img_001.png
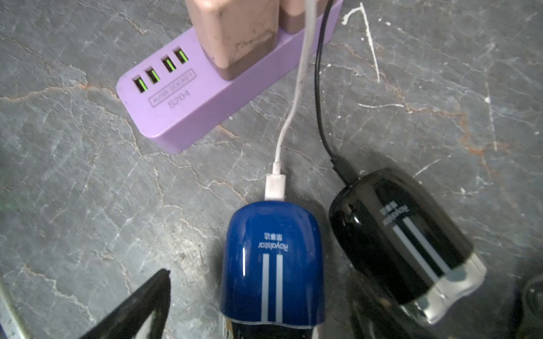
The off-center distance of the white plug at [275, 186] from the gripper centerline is 0.8 centimetres right.
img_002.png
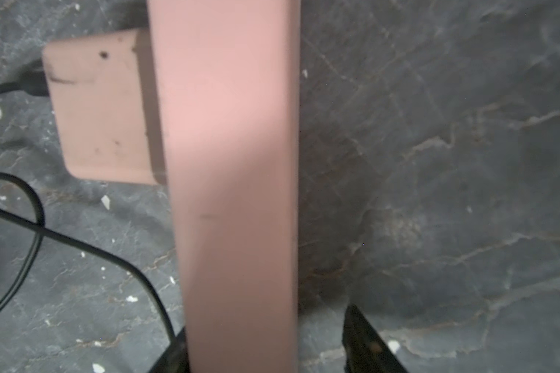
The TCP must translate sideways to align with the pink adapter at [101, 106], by 5.5 centimetres left.
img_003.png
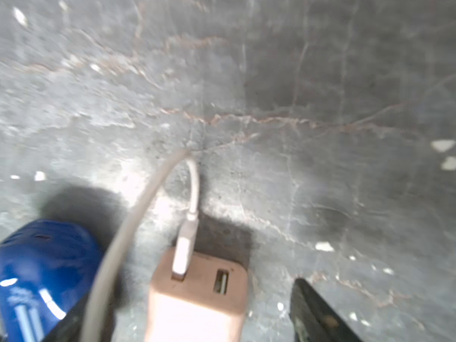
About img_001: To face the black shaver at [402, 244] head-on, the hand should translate 6.6 centimetres right and 1.9 centimetres up.
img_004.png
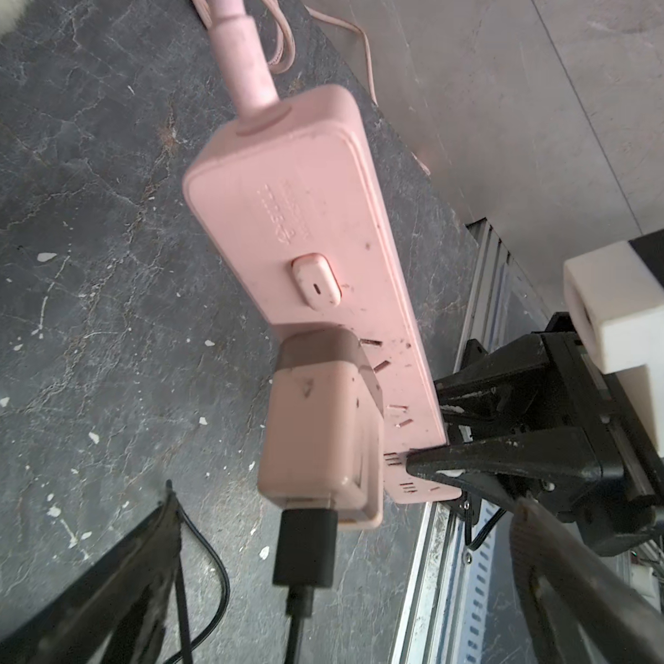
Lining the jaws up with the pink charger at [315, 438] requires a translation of 0.7 centimetres left and 2.2 centimetres up.
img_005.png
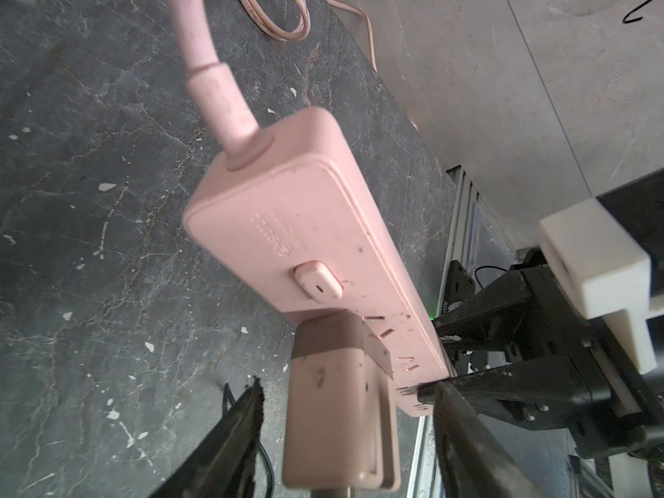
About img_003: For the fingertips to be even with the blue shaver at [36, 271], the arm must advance 1.1 centimetres.
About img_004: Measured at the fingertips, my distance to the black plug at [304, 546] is 1.4 centimetres.
